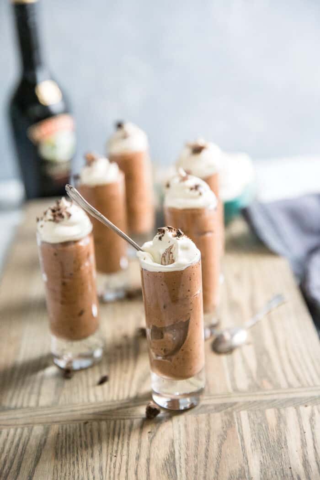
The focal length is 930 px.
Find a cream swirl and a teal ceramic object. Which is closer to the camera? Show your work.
Cream swirl: at (168, 251), depth ≈ 61.5 cm
Teal ceramic object: at (239, 203), depth ≈ 91.5 cm
Depths: 61.5 < 91.5
Closer: cream swirl
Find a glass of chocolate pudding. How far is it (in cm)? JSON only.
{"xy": [174, 318], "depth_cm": 62.0}
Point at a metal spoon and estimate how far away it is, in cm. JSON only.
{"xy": [97, 214], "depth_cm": 60.4}
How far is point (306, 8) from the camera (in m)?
1.072
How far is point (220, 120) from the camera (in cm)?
115.1
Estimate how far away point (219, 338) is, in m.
0.720
